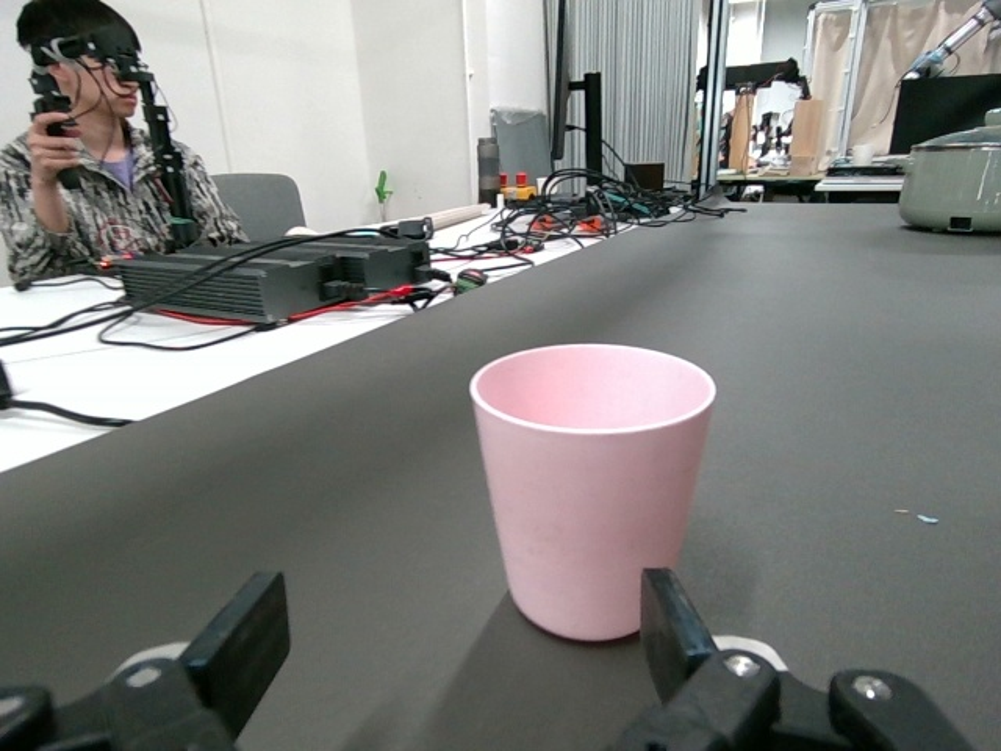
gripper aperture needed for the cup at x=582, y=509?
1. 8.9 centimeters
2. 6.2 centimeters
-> 2
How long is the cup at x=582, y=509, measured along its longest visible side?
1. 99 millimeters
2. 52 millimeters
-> 1
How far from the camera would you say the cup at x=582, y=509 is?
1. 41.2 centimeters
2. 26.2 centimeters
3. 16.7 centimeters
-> 3
